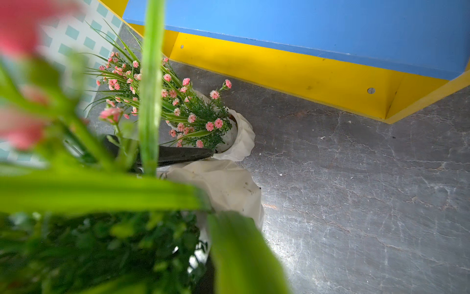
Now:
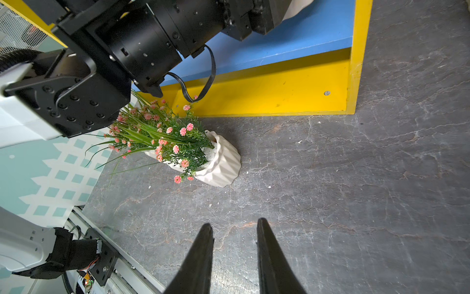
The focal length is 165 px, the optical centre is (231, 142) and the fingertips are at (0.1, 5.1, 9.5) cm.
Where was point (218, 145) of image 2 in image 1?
[238, 131]
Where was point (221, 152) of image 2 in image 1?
[241, 138]
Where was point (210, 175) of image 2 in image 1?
[224, 157]
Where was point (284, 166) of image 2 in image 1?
[299, 158]
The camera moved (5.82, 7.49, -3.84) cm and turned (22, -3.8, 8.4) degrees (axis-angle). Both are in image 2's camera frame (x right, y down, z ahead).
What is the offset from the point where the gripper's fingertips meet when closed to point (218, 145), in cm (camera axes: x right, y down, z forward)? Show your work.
In image 1: (238, 131)
Lens distortion: small
With the camera's turn undone = (238, 131) rotated by (-22, 3.8, -8.4) degrees = (253, 194)
Parallax in y = 194 - 145 = 49 px
Pixels from centre = 194 - 142 = 52 px
Depth = (focal length × move down - pixels from centre × move ahead) / parallax = (165 × 7.49 - 52 × (-3.84)) / 49 = (1235.85 - (-199.68)) / 49 = 1435.53 / 49 = 29.3 cm
Right of the camera = (x - centre x) × depth / focal length = (218 - 231) × 29.3 / 165 = -2.3 cm
Down from the camera = (y - centre y) × depth / focal length = (145 - 142) × 29.3 / 165 = 0.5 cm
Offset = (right, down, depth) - fingertips = (-2.3, 0.5, 29.3) - (0.1, 5.1, 9.5) = (-2.4, -4.6, 19.8) cm
Would closing now pinch that exact spot? no
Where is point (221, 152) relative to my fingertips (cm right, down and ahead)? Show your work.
In image 1: (241, 138)
Lens distortion: small
With the camera's turn undone = (241, 138) rotated by (-22, 3.8, -8.4) degrees = (257, 202)
Parallax in y = 202 - 152 = 50 px
Pixels from centre = 202 - 142 = 60 px
Depth = (focal length × move down - pixels from centre × move ahead) / parallax = (165 × 7.49 - 60 × (-3.84)) / 50 = (1235.85 - (-230.4)) / 50 = 1466.25 / 50 = 29.3 cm
Right of the camera = (x - centre x) × depth / focal length = (221 - 231) × 29.3 / 165 = -1.8 cm
Down from the camera = (y - centre y) × depth / focal length = (152 - 142) × 29.3 / 165 = 1.8 cm
Offset = (right, down, depth) - fingertips = (-1.8, 1.8, 29.3) - (0.1, 5.1, 9.5) = (-1.9, -3.3, 19.8) cm
Would closing now pinch that exact spot? no
